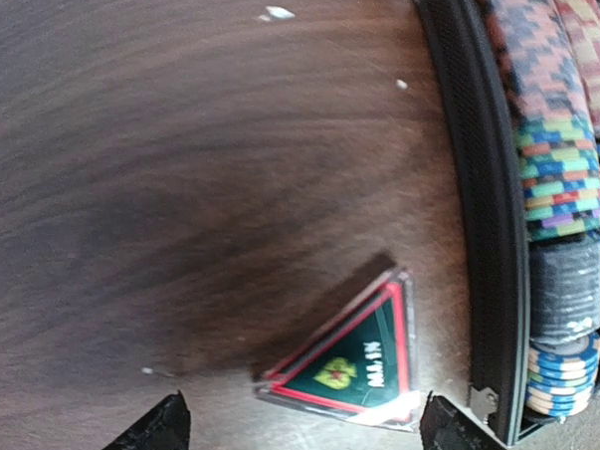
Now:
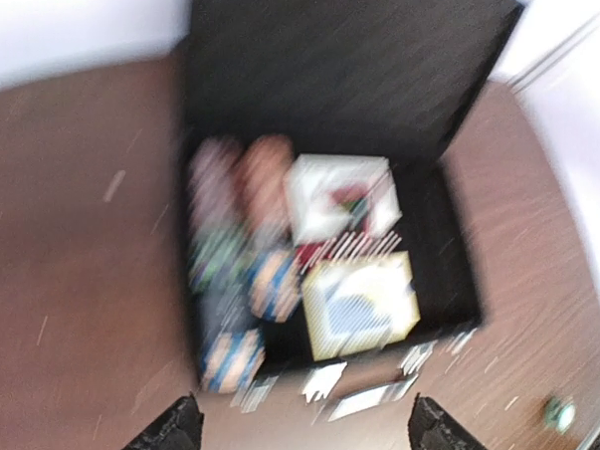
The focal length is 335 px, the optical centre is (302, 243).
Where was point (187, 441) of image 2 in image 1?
on the gripper
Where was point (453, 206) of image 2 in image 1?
out of view
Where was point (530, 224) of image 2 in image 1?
out of view
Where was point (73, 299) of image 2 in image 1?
[202, 325]
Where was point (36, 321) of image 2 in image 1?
[121, 382]
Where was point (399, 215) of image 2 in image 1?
out of view
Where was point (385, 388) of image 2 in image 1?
out of view
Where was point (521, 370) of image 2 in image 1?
out of view
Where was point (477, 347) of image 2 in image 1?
out of view
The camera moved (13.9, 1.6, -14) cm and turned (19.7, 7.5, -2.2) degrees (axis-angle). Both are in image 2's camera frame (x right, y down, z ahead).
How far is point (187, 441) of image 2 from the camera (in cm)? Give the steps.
Match in image 1: it moves with the camera, so can't triangulate
Estimated depth ≈ 8.1 cm
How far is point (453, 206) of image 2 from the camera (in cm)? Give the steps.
Match in image 1: out of view, so can't triangulate
Estimated depth ≈ 35.4 cm
